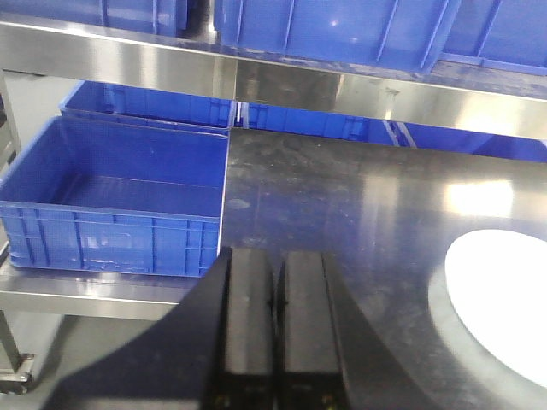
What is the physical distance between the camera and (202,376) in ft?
0.212

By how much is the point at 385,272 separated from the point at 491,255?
0.364 feet

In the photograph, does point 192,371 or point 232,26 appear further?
point 232,26

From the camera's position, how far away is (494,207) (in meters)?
0.514

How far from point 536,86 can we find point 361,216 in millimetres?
389

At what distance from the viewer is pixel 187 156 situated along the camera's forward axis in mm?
1086

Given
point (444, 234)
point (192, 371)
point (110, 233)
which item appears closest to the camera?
point (192, 371)

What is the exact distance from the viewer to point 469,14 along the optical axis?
26.67 inches

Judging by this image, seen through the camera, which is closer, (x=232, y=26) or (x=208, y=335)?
(x=208, y=335)

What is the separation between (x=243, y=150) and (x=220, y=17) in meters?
0.180

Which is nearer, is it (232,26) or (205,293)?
(205,293)

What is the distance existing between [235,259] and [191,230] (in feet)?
2.343

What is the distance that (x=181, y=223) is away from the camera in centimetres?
79.6

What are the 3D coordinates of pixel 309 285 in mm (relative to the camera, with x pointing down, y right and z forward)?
(23, 11, 100)

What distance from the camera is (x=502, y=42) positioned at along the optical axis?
2.301 feet

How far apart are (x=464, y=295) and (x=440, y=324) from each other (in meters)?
0.036

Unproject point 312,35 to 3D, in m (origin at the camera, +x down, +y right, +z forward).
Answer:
(-0.198, 0.065, 0.556)

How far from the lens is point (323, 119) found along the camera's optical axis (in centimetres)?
120.2

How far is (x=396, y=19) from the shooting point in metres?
0.552

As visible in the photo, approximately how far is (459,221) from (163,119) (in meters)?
1.016

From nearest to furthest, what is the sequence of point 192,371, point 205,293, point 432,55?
point 192,371, point 205,293, point 432,55

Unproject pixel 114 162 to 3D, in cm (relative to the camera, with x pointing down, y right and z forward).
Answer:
(-6.3, -38.0, 109.3)

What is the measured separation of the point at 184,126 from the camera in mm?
1064
